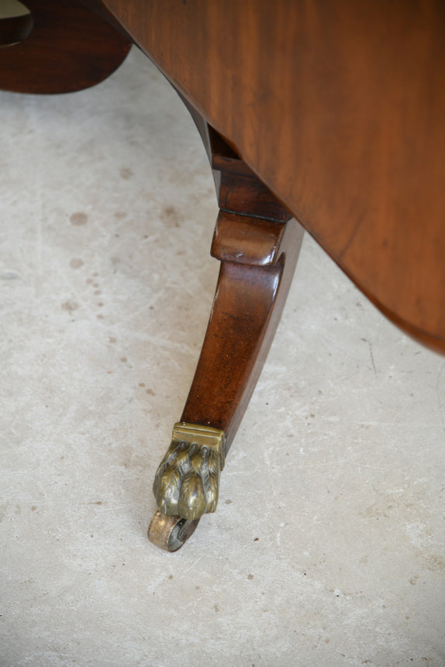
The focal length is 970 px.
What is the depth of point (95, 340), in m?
0.912
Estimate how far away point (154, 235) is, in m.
0.995
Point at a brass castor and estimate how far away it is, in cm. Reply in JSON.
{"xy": [170, 531], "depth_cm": 74.5}
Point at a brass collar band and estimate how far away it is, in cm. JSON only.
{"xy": [201, 438], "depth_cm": 76.1}
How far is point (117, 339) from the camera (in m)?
0.913
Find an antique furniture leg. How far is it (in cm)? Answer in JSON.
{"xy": [225, 341], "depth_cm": 80.1}
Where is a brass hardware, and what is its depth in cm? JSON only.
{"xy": [190, 472], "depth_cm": 74.4}
